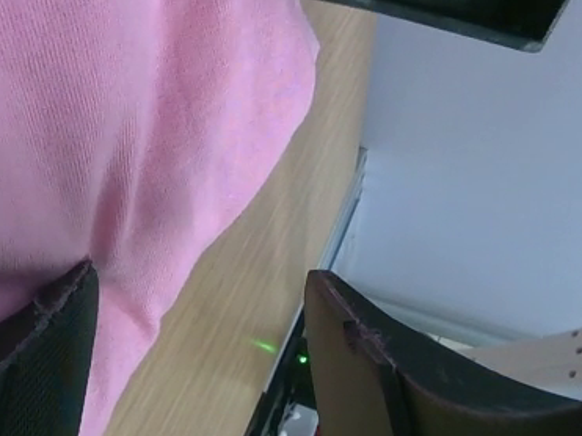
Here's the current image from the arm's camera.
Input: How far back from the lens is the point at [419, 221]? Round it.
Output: 34 in
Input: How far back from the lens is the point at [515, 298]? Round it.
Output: 36 in
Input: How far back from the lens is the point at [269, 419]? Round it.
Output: 23 in
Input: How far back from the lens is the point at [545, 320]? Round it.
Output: 36 in
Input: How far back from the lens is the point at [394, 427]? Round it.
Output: 3 in
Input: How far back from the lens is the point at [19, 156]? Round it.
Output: 5 in
